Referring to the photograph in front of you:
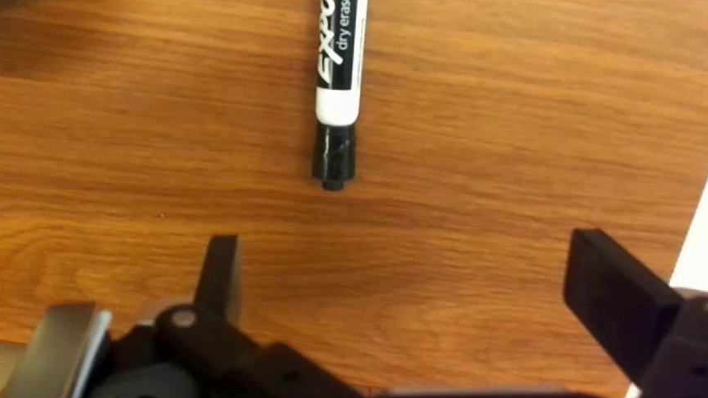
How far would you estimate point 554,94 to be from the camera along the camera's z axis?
0.26 m

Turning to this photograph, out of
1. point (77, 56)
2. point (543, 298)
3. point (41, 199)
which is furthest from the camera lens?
point (543, 298)

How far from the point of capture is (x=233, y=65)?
246mm

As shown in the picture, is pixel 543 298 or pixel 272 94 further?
pixel 543 298

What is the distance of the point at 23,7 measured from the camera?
23.1 centimetres

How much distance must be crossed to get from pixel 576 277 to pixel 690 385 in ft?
0.23

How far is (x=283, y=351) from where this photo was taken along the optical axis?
0.321 ft

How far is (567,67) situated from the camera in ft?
0.84

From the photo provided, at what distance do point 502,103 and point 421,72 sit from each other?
1.47 inches

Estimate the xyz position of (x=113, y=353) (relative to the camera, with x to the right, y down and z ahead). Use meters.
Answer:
(-0.044, 0.028, 0.108)

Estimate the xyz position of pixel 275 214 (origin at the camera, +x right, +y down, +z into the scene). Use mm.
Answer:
(-35, 7, 271)

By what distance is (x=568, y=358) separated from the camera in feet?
1.01

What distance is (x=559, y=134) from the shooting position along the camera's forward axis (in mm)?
267

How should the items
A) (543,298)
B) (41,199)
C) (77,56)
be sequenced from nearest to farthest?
(77,56)
(41,199)
(543,298)

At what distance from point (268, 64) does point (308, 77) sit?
17 millimetres

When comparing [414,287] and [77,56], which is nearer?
[77,56]

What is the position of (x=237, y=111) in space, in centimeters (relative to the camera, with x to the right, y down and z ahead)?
(-5.0, -3.7, 25.3)

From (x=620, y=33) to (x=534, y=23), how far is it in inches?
1.39

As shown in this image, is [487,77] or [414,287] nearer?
[487,77]

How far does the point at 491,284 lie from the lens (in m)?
0.29

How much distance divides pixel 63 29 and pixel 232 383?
0.652 ft

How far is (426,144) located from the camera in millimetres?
264

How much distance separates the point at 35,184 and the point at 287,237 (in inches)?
4.51
